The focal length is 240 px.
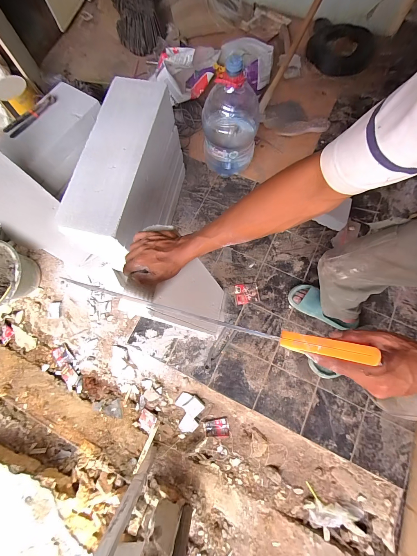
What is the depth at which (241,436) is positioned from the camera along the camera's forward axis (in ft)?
3.352

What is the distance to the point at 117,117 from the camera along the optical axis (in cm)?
77.3

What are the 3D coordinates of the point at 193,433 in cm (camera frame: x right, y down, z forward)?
(-6.5, 69.4, 104.7)

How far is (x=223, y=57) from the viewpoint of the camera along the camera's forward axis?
49.60 inches

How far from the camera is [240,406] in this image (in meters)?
0.965

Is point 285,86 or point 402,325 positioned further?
point 285,86

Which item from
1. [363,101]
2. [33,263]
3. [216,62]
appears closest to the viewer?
[33,263]

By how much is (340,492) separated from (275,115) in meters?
1.847

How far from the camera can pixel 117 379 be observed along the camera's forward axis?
3.612ft

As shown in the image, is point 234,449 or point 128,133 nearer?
point 128,133

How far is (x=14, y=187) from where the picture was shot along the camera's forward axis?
0.800m

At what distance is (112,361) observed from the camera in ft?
3.565

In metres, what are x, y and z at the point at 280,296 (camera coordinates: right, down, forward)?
(0.324, 0.082, 1.063)

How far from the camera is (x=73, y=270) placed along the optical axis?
1.110 metres

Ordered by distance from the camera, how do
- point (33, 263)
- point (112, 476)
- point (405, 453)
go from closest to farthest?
point (405, 453)
point (112, 476)
point (33, 263)

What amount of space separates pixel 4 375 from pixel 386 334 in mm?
1515

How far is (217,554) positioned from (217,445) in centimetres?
38.9

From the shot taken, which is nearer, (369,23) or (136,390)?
(136,390)

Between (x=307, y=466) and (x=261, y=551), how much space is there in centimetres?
36.8

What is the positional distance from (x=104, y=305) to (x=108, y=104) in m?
0.789

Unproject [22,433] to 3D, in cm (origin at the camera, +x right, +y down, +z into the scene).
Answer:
(-83.4, 69.8, 105.5)

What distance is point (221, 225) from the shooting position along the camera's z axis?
0.399m

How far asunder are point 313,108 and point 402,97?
4.993 ft
